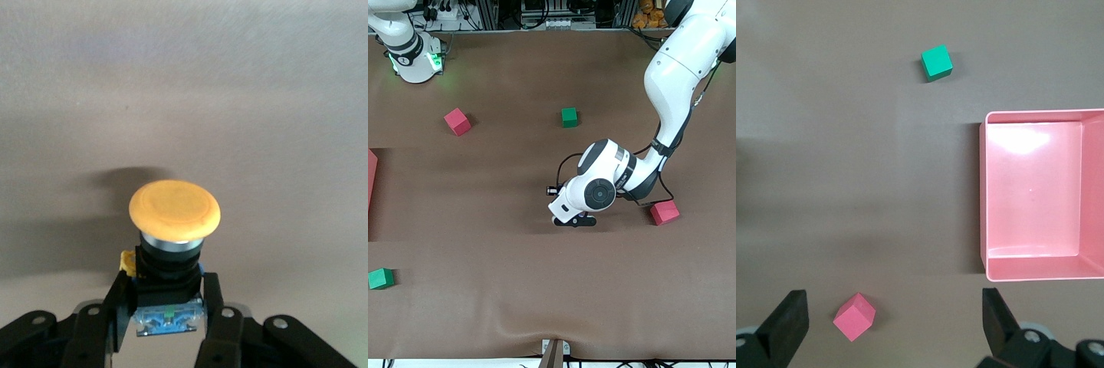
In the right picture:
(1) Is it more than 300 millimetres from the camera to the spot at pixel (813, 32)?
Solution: Yes
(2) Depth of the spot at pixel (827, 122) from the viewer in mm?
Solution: 639 millimetres
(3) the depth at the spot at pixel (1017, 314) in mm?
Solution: 681 millimetres
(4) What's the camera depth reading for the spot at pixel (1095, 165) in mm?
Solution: 605 millimetres
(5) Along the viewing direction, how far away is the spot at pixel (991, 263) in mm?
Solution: 646 millimetres
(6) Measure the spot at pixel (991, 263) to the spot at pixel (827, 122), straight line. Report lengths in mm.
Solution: 469 millimetres
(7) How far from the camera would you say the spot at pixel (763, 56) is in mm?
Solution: 625 millimetres
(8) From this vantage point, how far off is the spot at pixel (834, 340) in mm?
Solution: 688 millimetres
